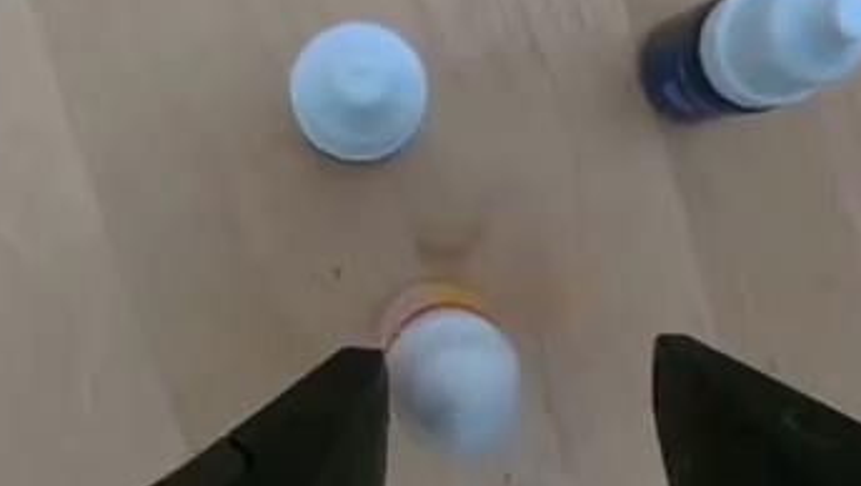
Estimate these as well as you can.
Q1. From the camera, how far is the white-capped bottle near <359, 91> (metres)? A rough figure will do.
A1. 0.09 m

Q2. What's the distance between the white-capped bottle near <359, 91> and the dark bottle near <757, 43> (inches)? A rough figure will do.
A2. 2 in

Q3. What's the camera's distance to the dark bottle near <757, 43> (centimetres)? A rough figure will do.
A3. 10 cm

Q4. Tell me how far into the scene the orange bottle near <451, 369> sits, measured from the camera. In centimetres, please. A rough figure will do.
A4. 10 cm

